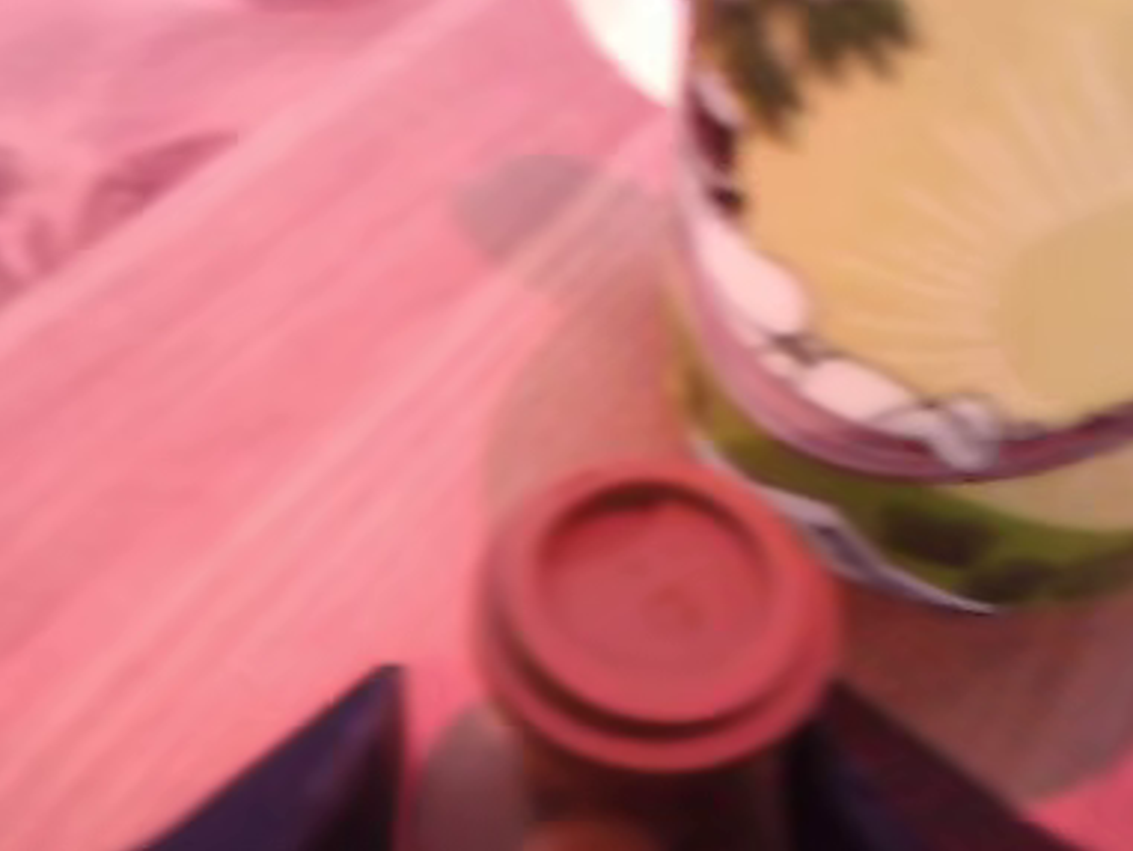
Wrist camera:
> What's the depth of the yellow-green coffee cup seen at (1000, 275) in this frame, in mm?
110 mm or so.
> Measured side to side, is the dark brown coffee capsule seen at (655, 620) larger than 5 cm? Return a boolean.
False
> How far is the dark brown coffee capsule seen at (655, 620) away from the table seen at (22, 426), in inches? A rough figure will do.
Best guess: 3 in.
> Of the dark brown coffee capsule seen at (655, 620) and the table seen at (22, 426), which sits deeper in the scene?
The table, I'd say.
